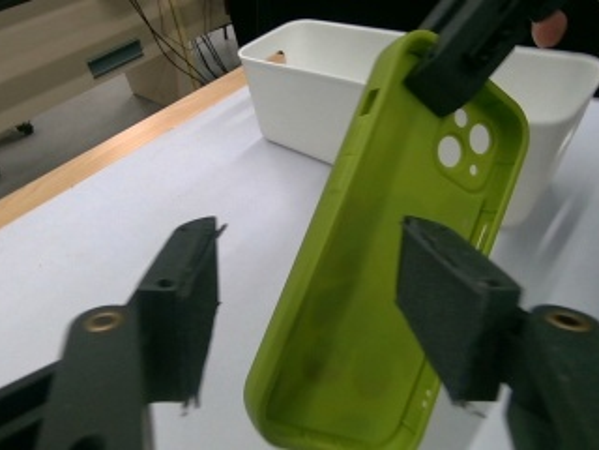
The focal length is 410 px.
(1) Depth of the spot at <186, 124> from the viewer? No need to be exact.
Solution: 0.48 meters
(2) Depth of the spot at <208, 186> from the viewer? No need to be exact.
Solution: 0.39 meters
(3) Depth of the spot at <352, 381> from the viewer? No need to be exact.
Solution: 0.16 meters
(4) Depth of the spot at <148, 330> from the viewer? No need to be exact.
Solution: 0.07 meters
